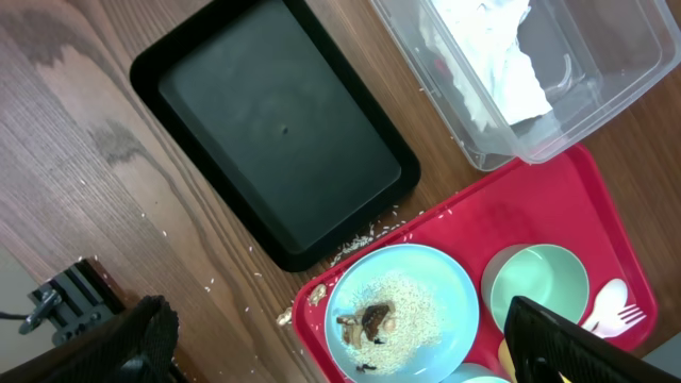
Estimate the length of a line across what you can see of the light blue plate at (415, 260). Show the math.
True size ≈ 18.7 cm
Opposite edges: (326, 313), (479, 313)
Size in pixels = 479 − 326 = 153 px
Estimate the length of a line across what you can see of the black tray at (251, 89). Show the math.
True size ≈ 20.8 cm
Opposite edges: (205, 176), (350, 65)
Size in pixels = √((350 − 205)² + (176 − 65)²) = 183 px
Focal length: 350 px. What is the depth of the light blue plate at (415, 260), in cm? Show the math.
Depth = focal length × true size ÷ size in pixels = 350 × 18.7 ÷ 153 = 42.8 cm
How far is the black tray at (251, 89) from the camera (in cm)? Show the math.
Depth = focal length × true size ÷ size in pixels = 350 × 20.8 ÷ 183 = 39.8 cm
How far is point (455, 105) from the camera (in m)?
0.39
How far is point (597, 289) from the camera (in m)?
0.45
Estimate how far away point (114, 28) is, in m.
0.37
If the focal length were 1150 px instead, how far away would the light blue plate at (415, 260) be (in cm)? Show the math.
Depth = focal length × true size ÷ size in pixels = 1150 × 18.7 ÷ 153 = 140.6 cm
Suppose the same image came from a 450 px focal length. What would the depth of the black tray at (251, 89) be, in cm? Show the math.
Depth = focal length × true size ÷ size in pixels = 450 × 20.8 ÷ 183 = 51.1 cm
